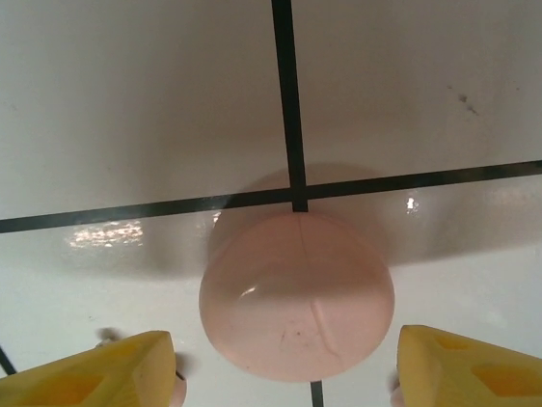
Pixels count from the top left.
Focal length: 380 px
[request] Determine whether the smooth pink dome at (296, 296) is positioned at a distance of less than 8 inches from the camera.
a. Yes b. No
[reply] a
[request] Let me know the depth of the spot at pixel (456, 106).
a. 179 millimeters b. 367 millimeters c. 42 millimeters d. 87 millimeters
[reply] d
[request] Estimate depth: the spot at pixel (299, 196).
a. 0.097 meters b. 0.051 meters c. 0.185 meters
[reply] a
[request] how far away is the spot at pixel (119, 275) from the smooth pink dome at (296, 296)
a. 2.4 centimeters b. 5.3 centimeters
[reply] b
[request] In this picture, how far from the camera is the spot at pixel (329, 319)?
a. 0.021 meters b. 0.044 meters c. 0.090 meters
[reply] c
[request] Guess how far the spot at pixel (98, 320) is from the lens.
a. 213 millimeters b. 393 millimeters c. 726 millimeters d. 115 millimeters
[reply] d
